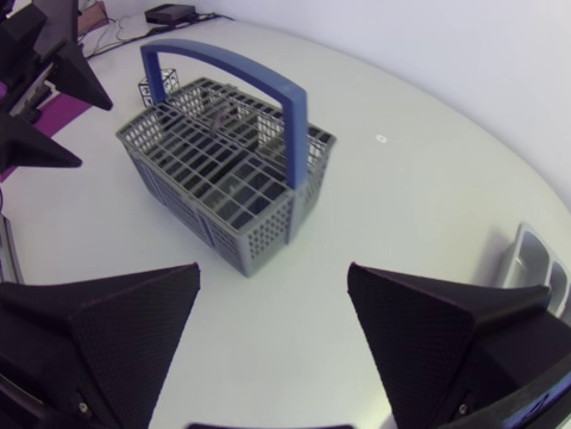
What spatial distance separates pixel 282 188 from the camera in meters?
0.23

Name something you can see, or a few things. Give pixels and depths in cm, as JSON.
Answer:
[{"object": "basket", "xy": [219, 179], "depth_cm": 24.5}]

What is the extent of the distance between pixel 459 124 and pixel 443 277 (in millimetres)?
384

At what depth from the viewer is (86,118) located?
1.539 ft

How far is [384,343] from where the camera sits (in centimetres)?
7.5

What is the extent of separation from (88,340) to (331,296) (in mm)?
286

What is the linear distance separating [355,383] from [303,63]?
645mm

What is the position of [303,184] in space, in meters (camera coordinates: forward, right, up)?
(0.238, 0.016, 0.027)

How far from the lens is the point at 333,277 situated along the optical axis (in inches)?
12.39

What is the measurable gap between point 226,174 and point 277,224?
0.07m

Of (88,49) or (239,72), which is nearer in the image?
(239,72)

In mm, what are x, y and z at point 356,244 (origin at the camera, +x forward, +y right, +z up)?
(338, 91, -39)

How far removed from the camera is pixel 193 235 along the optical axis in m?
0.34

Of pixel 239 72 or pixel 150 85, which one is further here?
pixel 150 85

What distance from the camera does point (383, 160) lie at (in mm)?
419

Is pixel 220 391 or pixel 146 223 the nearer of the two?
pixel 220 391

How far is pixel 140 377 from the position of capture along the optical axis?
57 mm

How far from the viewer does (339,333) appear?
0.28 meters
